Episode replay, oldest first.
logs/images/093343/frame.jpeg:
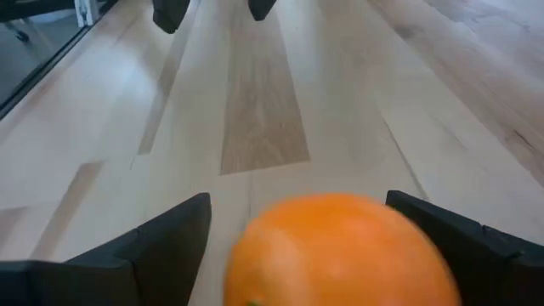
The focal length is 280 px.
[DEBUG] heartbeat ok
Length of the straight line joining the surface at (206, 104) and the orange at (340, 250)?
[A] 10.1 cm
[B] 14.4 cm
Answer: B
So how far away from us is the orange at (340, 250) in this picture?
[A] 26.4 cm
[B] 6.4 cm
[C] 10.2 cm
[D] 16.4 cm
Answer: B
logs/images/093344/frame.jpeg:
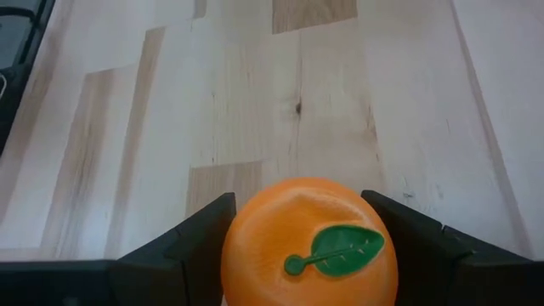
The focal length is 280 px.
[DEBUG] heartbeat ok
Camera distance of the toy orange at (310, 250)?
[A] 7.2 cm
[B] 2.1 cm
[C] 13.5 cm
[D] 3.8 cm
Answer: A
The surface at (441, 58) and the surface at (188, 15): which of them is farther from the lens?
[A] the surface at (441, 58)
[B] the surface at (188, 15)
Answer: B
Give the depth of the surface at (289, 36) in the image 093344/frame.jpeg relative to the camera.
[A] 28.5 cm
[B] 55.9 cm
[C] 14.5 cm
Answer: C
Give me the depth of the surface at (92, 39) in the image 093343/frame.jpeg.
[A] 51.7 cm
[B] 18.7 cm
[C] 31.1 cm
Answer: C
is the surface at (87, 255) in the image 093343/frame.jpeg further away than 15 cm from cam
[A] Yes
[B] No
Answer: B
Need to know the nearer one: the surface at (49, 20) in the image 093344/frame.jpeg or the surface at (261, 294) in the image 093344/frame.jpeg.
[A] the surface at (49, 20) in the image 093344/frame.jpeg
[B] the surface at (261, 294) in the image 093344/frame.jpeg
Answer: B
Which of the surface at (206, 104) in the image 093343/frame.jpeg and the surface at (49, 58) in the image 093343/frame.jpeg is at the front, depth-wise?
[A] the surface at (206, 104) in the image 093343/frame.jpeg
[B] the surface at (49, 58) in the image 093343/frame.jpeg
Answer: A
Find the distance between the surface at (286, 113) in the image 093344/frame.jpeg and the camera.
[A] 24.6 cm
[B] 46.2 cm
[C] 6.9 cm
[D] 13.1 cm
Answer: D
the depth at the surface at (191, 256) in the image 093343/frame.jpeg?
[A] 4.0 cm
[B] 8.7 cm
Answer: B
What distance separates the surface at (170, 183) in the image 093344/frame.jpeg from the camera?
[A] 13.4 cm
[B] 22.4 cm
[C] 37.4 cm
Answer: A
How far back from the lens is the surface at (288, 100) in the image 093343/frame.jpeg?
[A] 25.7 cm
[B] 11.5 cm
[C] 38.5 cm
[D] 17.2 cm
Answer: D
